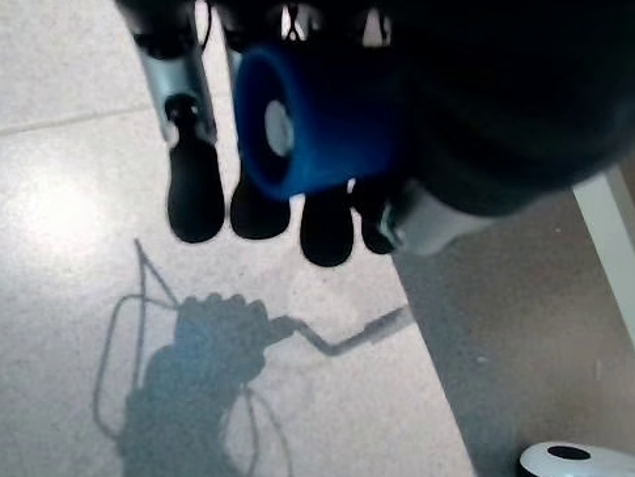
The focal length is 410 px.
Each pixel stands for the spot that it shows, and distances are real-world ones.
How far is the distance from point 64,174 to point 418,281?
0.423m

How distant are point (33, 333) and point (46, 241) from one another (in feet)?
0.263

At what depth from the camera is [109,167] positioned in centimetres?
40.1

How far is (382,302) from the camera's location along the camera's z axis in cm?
52.0

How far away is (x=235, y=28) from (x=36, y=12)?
0.419 m

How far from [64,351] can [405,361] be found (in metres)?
0.379

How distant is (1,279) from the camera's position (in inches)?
13.01

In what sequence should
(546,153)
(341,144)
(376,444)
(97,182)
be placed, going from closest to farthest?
(546,153) < (341,144) < (97,182) < (376,444)

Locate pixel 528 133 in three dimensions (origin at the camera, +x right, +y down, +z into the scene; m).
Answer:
(0.031, -0.015, 0.063)

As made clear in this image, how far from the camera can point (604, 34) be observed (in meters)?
0.048

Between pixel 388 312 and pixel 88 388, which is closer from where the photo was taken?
pixel 88 388

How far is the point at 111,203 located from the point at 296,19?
33.6 cm

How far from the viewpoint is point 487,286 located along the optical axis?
0.605 m

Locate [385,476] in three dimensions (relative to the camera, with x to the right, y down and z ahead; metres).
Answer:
(0.080, 0.281, 0.459)

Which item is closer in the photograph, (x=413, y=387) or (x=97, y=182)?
(x=97, y=182)

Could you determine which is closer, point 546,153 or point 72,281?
point 546,153

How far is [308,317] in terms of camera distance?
1.533 ft

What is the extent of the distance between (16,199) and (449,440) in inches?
21.72

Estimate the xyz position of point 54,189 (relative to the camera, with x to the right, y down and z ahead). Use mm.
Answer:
(-239, -44, 369)

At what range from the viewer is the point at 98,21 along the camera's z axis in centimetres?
42.5

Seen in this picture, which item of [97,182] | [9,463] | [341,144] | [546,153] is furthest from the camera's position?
[97,182]

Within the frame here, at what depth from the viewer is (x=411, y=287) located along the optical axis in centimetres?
54.3

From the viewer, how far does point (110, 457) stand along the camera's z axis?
332 mm
